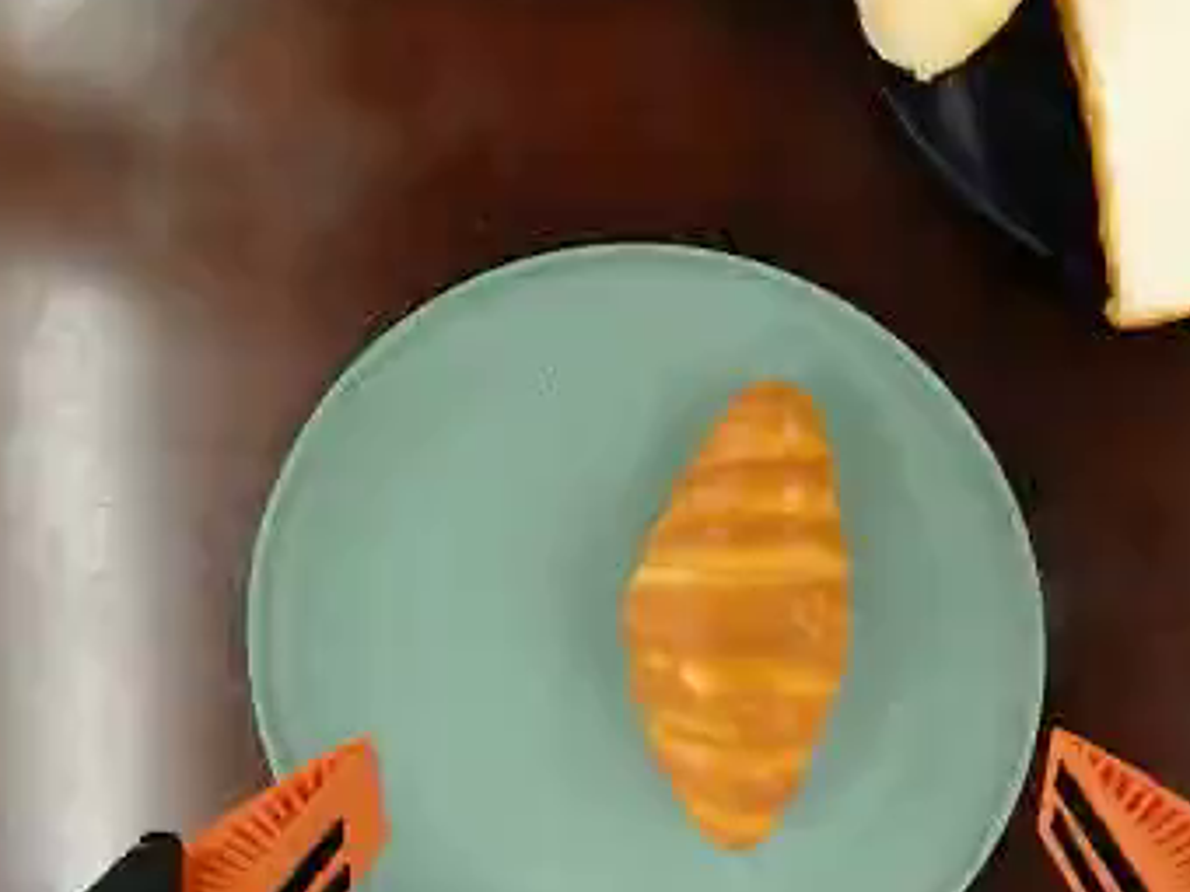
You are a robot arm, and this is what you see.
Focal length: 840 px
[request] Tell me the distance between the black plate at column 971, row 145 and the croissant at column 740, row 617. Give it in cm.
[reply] Roughly 16.1 cm.
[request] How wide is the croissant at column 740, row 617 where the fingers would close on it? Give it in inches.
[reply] Close to 2.7 in.
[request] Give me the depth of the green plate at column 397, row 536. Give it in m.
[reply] Close to 0.284 m.
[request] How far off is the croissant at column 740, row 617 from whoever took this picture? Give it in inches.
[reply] Its depth is about 9.3 in.
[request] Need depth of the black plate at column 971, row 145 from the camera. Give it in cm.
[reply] That's 25.4 cm.
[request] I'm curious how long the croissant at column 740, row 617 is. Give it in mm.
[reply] That's around 136 mm.
